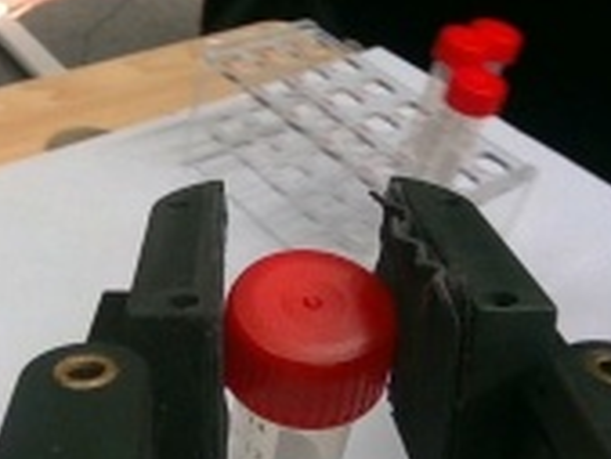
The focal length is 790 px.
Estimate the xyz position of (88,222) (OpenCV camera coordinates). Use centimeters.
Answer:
(-10.8, -0.4, 38.1)

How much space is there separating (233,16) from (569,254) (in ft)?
4.15

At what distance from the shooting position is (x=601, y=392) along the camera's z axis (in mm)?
69

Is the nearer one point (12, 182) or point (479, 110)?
point (479, 110)

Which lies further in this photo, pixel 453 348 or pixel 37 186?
pixel 37 186

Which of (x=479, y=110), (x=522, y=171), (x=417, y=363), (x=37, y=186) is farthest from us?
(x=37, y=186)

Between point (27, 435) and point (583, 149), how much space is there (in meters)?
1.16

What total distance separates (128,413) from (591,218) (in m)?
0.46

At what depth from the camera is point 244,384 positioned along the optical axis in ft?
0.30

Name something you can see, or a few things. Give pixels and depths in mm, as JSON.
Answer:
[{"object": "red-capped tube", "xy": [298, 384], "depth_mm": 87}]

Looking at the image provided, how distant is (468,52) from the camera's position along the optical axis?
12.73 inches

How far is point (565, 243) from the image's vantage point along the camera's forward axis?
0.46m

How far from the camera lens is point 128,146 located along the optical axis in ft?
1.43

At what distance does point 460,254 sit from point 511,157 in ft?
1.01

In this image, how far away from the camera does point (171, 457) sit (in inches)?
3.03

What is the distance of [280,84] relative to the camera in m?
0.39

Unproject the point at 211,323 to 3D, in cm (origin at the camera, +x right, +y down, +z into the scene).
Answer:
(-0.9, 0.9, 7.4)

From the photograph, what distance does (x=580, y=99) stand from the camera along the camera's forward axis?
3.707ft
